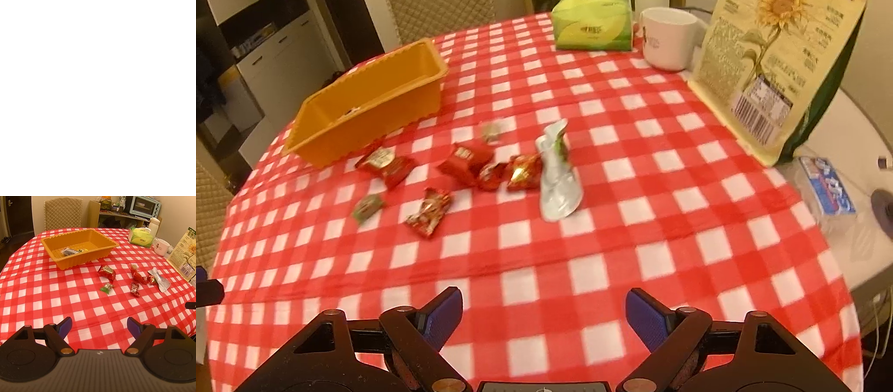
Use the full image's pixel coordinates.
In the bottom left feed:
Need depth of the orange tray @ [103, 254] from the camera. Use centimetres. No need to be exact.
43 centimetres

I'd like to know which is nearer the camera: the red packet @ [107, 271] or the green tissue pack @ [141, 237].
the red packet

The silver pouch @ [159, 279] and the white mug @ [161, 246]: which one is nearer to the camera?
the silver pouch

